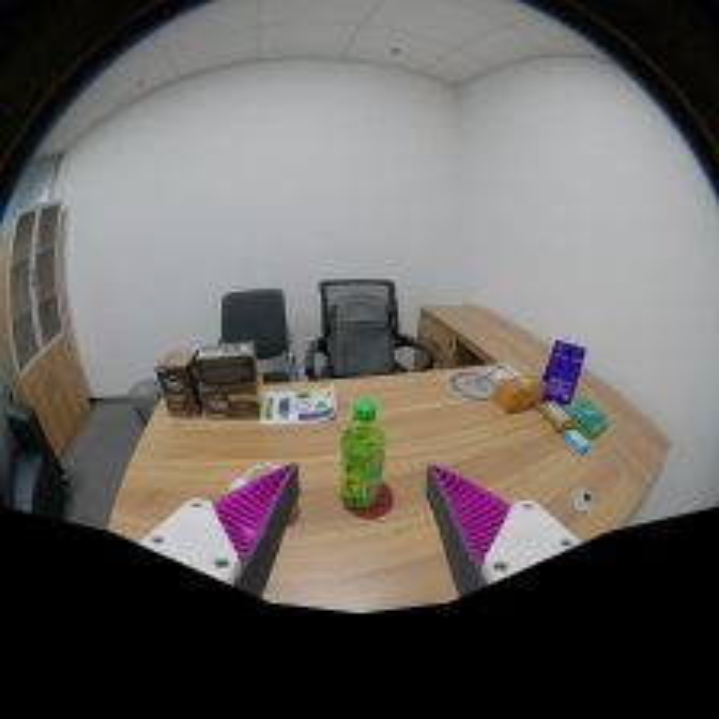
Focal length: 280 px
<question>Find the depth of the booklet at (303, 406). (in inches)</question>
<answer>27.0 in</answer>
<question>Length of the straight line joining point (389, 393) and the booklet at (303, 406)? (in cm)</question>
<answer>23.6 cm</answer>
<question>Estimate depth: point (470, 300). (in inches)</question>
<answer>72.1 in</answer>
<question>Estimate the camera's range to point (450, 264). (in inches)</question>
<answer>74.6 in</answer>
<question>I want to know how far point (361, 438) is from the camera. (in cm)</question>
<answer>36.0 cm</answer>
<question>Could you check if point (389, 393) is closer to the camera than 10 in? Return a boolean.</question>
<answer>false</answer>
